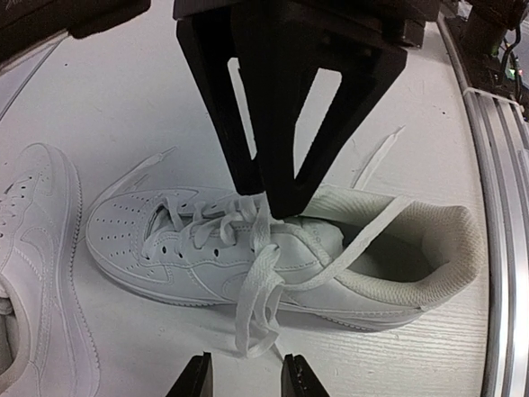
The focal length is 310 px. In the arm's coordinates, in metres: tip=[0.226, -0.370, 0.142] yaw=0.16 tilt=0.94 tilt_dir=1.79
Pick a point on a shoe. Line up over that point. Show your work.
Shoe: pixel (33, 346)
Where the gripper would land: (268, 362)
Error right in the image ≈ -0.152 m
Error up in the image ≈ -0.005 m (measured in the arm's xy plane; from this camera angle, the point appears above the landing spot)
Image right, in the arm's axes = (cos(yaw), sin(yaw)) = (cos(0.16), sin(0.16)) = (0.987, 0.159)
Image up, in the arm's axes = (-sin(yaw), cos(yaw)) = (-0.159, 0.987)
Move = error right × image right + error up × image up = -0.152 × (0.987, 0.159) + (-0.005) × (-0.159, 0.987) = (-0.149, -0.029) m
Goal = tip + move = (0.226, -0.370) + (-0.149, -0.029) = (0.077, -0.399) m
Length of the move = √((-0.149)² + (-0.029)²) = 0.152 m
Lined up to begin with (within 0.02 m)? 0.152 ≥ 0.02, so no
